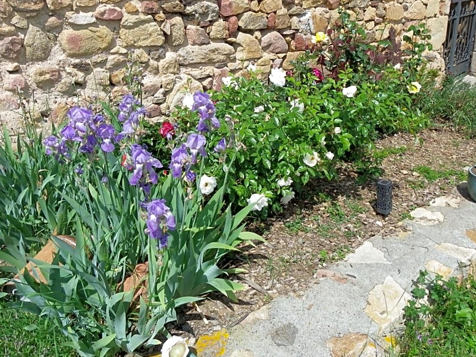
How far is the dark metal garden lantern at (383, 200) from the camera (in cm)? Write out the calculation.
Edge pixels: (384, 179), (383, 215)
True size ≈ 26.8 cm
Apparent size = √((384 − 383)² + (215 − 179)²) = 36 px
Focal length ≈ 430 px
Depth = focal length × true size / apparent size = 430 × 26.8 / 36 = 320.1 cm
